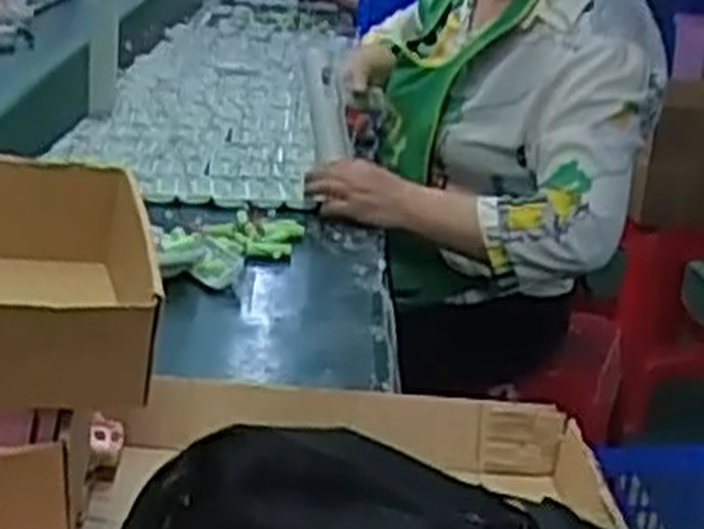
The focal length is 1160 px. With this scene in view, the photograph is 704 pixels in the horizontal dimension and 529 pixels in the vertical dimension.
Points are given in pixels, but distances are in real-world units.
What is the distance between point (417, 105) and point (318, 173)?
22.3 centimetres

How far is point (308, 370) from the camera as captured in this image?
1.025 meters

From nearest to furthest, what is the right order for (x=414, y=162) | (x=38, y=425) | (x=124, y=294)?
(x=38, y=425) < (x=124, y=294) < (x=414, y=162)

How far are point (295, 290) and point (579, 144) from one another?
1.243 feet

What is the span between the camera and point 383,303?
3.836ft

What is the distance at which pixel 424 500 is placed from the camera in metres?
0.664

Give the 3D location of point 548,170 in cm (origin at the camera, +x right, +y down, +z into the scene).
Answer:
(22.2, -10.6, 133.0)

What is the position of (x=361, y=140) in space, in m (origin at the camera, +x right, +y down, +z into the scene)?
(0.013, -0.179, 1.676)

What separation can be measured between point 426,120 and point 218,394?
796 mm

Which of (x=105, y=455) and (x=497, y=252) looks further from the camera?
(x=497, y=252)

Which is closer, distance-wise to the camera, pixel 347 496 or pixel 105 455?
pixel 347 496

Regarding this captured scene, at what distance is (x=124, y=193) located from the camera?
727 mm

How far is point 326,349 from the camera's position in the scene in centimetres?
105.6

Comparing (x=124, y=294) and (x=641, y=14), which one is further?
(x=641, y=14)

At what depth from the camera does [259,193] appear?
4.891 ft

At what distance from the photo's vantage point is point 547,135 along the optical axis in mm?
1325

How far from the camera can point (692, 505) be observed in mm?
1653

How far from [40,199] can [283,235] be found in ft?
2.029

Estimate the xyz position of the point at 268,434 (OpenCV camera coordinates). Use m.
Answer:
(-0.047, 0.095, 0.648)

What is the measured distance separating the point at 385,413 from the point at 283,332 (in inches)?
10.07

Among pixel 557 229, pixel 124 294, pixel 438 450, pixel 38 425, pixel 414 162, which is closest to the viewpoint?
pixel 38 425

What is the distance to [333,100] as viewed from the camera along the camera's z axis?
1.590 metres

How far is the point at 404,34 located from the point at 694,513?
0.784 meters
